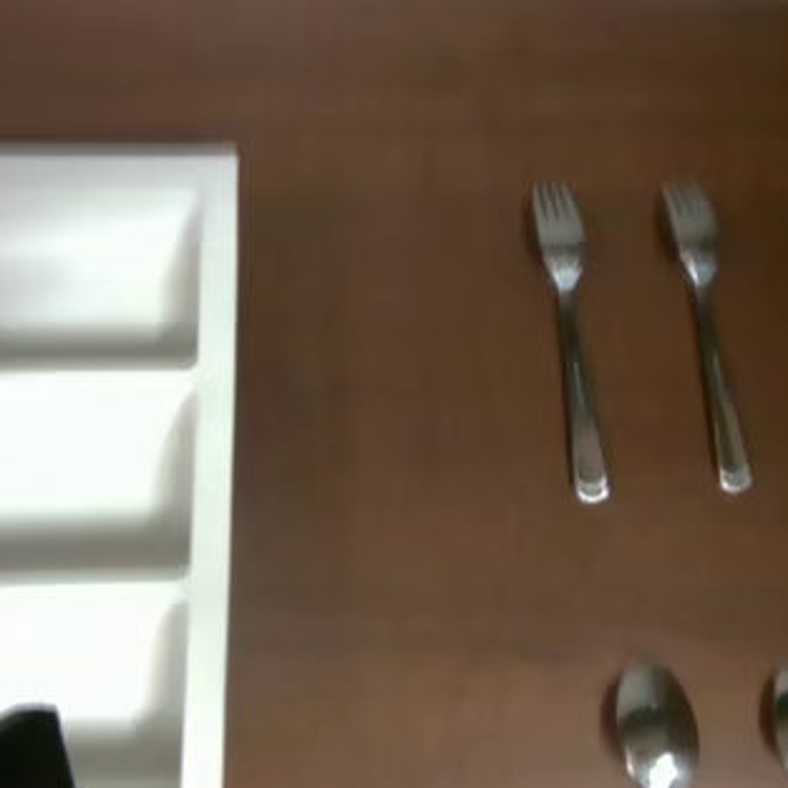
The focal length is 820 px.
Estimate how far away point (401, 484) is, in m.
0.442
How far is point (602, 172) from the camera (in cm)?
49.9
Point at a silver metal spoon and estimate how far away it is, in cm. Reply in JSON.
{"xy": [655, 728], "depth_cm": 41.5}
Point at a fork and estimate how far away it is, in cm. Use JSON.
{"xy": [562, 237], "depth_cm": 47.8}
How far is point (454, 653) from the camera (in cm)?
42.2
